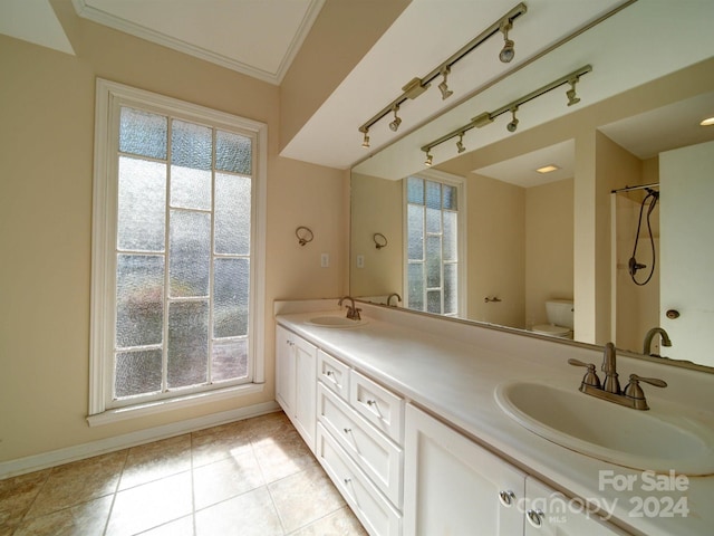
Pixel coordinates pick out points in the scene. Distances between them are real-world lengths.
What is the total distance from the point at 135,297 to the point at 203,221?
0.64 m

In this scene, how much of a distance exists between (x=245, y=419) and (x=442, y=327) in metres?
1.62

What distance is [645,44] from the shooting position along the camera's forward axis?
91 cm

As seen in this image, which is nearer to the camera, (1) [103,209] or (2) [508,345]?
(2) [508,345]

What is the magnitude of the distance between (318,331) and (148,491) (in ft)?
3.75

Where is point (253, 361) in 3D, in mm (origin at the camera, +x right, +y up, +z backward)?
(-797, -719, -2090)

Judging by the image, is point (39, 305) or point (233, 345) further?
point (233, 345)

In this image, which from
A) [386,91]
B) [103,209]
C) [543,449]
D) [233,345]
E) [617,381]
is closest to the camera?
[543,449]

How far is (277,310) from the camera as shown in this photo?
7.00 ft

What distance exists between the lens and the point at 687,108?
786mm

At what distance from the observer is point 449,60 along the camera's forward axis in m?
1.10

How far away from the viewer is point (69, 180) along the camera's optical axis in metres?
1.54

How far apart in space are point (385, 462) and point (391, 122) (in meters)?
1.68

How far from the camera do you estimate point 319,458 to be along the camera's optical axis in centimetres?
144

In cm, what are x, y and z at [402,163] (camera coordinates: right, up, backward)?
(31, 71, -185)

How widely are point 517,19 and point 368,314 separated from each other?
1.74 meters

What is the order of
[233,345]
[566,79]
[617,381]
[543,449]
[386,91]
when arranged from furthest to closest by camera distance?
[233,345]
[386,91]
[566,79]
[617,381]
[543,449]

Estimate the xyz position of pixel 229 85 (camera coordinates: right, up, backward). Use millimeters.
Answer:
(-941, 1344, -1994)

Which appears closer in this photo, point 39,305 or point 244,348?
point 39,305

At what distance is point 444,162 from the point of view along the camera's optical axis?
1562 millimetres

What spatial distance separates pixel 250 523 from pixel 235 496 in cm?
19

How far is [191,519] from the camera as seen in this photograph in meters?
1.22

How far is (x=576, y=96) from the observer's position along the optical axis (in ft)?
3.42
